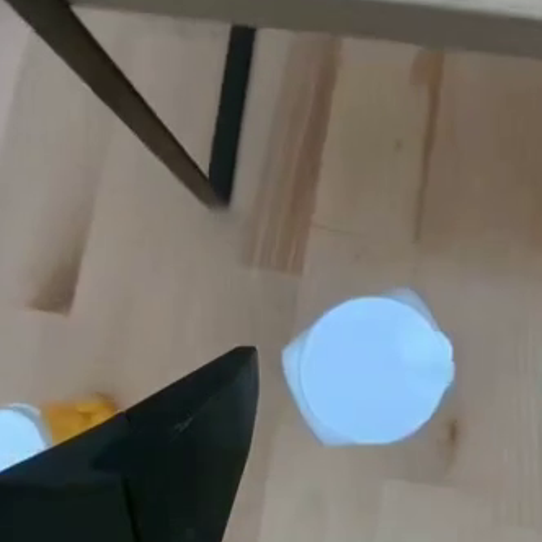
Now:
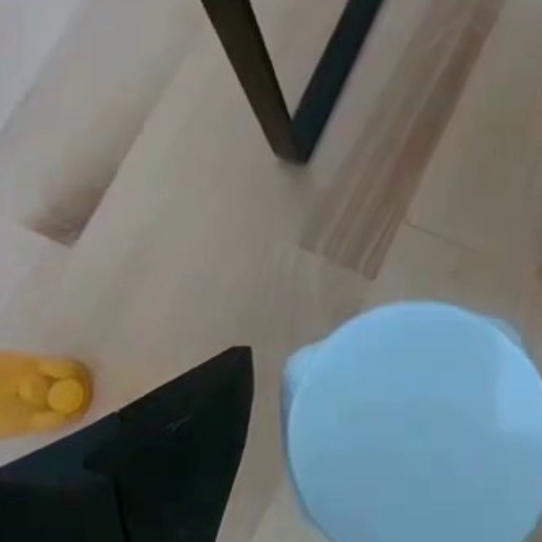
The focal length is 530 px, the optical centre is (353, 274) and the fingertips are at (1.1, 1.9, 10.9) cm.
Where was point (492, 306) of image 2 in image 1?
[390, 272]
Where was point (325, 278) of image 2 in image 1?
[267, 283]
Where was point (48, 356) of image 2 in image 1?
[80, 398]
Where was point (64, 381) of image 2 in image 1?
[97, 413]
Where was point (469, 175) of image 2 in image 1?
[349, 181]
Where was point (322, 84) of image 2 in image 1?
[222, 146]
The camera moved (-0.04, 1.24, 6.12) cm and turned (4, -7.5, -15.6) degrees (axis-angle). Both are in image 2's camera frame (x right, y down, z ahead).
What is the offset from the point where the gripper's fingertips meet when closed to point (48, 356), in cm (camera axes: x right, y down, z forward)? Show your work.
Match in image 1: (80, 398)
Lens distortion: small
With the camera's turn undone = (80, 398) rotated by (-4, 7.5, 15.6) degrees = (133, 363)
Disparity in x = 133 - 48 = 85 px
Pixels from centre = 133 - 353 = -220 px
Depth = (focal length · move right - pixels from centre · move ahead) / disparity = (530 · (-0.04) - (-220) · 6.12) / 85 = (-21.2 - (-1346.4)) / 85 = 1325.2 / 85 = 15.6 cm
Right of the camera ≈ -9.1 cm
Down from the camera ≈ 2.5 cm
From the fingertips = (right, down, depth) - fingertips = (-9.1, 2.5, 15.6) - (1.1, 1.9, 10.9) = (-10.2, 0.6, 4.7) cm
Is that point where the fingertips would close? no
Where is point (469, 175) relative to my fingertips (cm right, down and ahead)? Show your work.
Match in image 1: (349, 181)
Lens distortion: small
With the camera's turn undone = (349, 181) rotated by (-4, 7.5, 15.6) degrees = (438, 229)
Disparity in y = 229 - 175 = 54 px
Pixels from centre = 229 - 274 = -45 px
Depth = (focal length · move down - pixels from centre · move ahead) / disparity = (530 · 1.24 - (-45) · 6.12) / 54 = (657.2 - (-275.4)) / 54 = 932.6 / 54 = 17.3 cm
Right of the camera = (x - centre x) · depth / focal length = (469 - 353) · 17.3 / 530 = 3.8 cm
Down from the camera = (y - centre y) · depth / focal length = (175 - 274) · 17.3 / 530 = -3.2 cm
From the fingertips = (right, down, depth) - fingertips = (3.8, -3.2, 17.3) - (1.1, 1.9, 10.9) = (2.7, -5.1, 6.4) cm
Is that point where the fingertips would close? no
